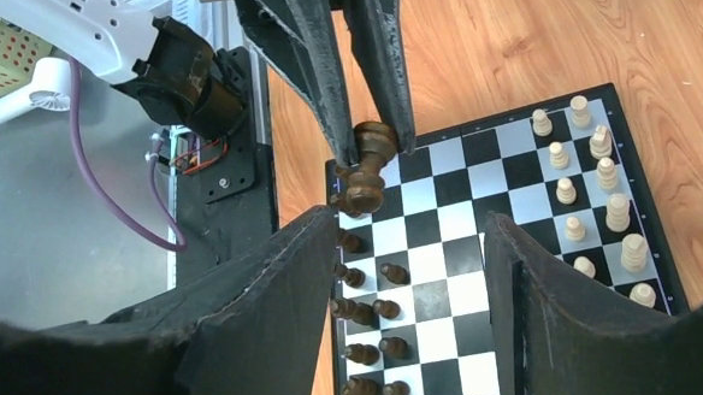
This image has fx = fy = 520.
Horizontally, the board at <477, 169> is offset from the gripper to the right.
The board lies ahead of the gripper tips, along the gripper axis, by twenty-one centimetres.
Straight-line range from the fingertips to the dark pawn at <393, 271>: thirty centimetres.
